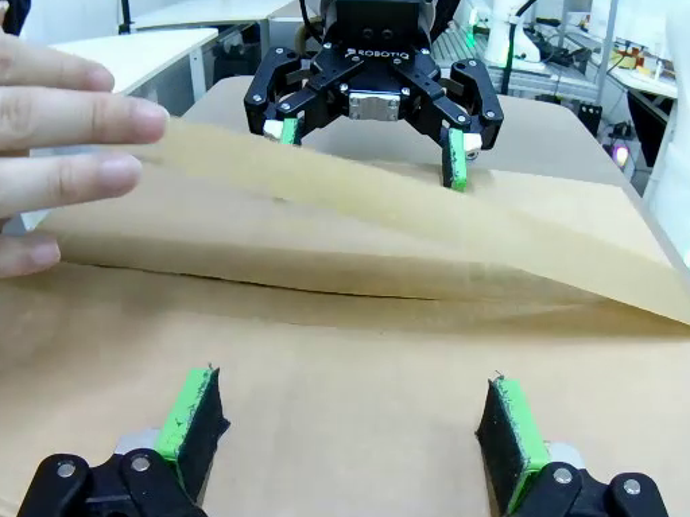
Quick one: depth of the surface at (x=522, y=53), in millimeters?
About 1428 mm.

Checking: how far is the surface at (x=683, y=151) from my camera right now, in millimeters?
About 521 mm.

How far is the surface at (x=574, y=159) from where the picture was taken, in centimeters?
About 54.4 cm.

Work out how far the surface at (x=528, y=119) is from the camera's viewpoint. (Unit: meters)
About 0.649 m.

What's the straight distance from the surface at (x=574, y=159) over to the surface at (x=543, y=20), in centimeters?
About 177.6 cm.

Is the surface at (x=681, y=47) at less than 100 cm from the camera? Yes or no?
Yes.

